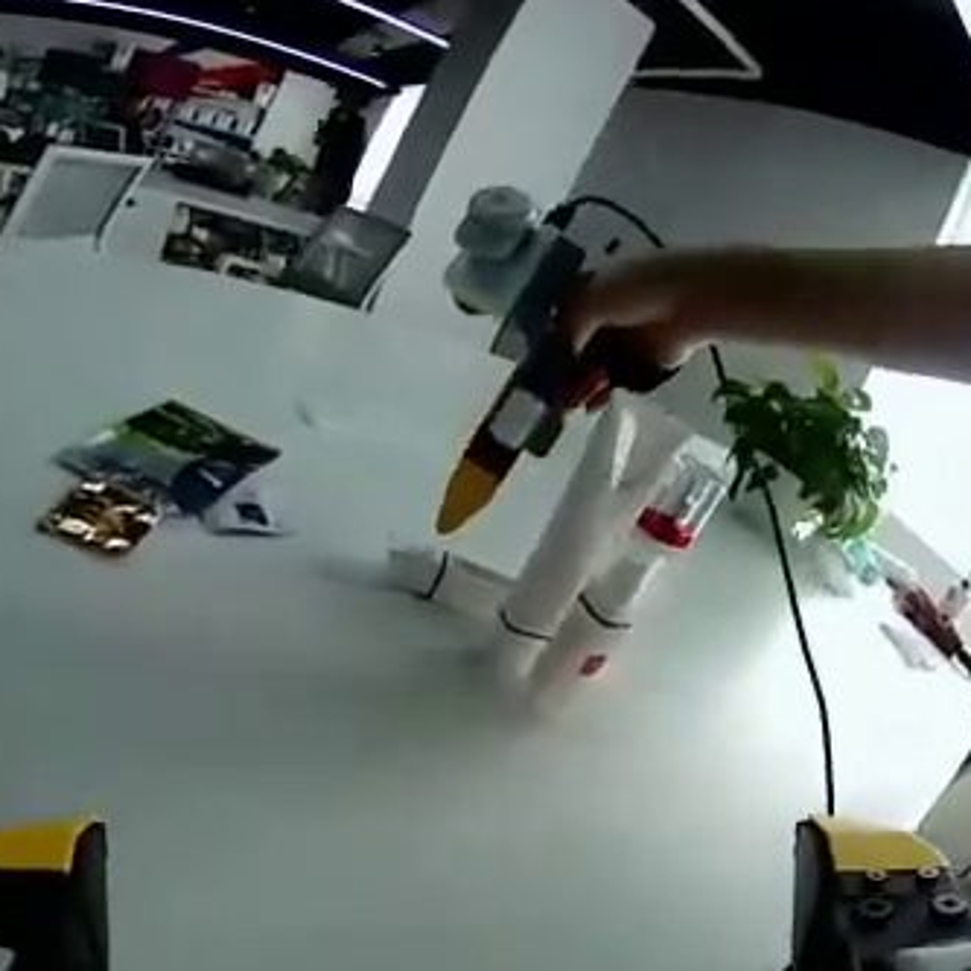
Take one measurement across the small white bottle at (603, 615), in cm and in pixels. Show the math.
True span ≈ 17.7 cm
Edges: (540, 706), (707, 467)
Apparent span = √((707 - 540)² + (706 - 467)²) = 292 px
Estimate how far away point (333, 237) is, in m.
2.098
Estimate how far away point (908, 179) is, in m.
1.864
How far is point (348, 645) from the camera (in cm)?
34.5
